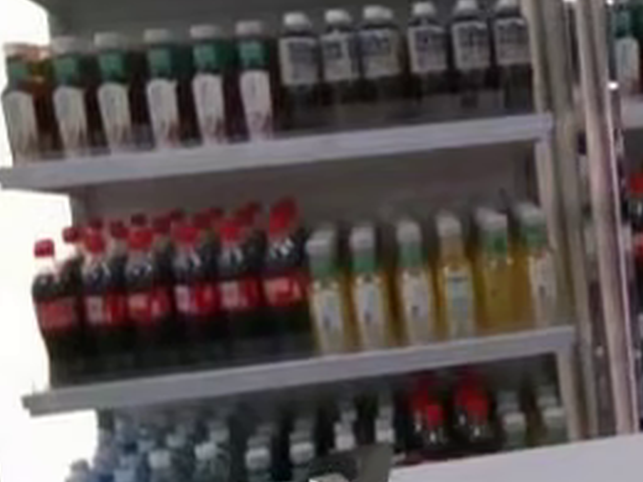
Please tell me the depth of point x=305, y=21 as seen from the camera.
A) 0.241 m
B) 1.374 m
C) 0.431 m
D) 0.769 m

B)

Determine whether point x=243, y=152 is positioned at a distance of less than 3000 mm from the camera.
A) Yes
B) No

A)

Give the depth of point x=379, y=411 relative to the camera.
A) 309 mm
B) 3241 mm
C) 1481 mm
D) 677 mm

C)

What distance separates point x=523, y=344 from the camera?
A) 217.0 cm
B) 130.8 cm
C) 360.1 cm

B)

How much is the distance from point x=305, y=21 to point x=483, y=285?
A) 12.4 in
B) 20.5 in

B)

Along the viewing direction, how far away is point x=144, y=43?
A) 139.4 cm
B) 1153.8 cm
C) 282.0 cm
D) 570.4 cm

A)

